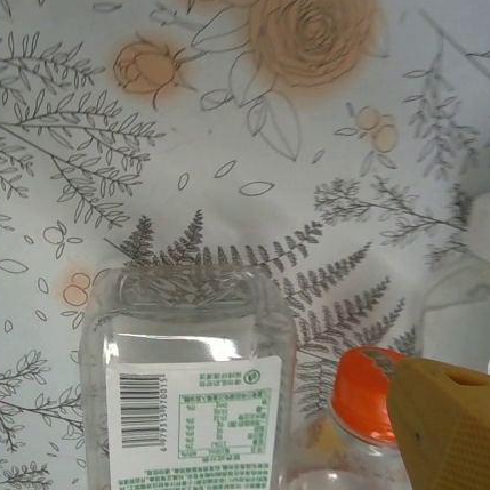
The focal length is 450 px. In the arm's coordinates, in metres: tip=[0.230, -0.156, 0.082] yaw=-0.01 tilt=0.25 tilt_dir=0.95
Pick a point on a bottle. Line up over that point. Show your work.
Bottle: pixel (187, 347)
Spot straight below the gripper: (165, 287)
Gap right in the picture ≈ 0.004 m
Gap up in the picture ≈ -0.012 m
Picture right, in the arm's axes = (cos(yaw), sin(yaw)) = (cos(-0.01), sin(-0.01)) = (1.000, -0.010)
Picture up, in the arm's axes = (-sin(yaw), cos(yaw)) = (0.010, 1.000)
Move = gap right * picture right + gap up * picture up = 0.004 * (1.000, -0.010) + (-0.012) * (0.010, 1.000) = (0.004, -0.012) m
New position = tip + move = (0.230, -0.156) + (0.004, -0.012) = (0.234, -0.168) m
Distance to move = sqrt(0.004^2 + (-0.012)^2) = 0.013 m
Already lined up (within 0.02 m)? 0.013 < 0.02, so yes
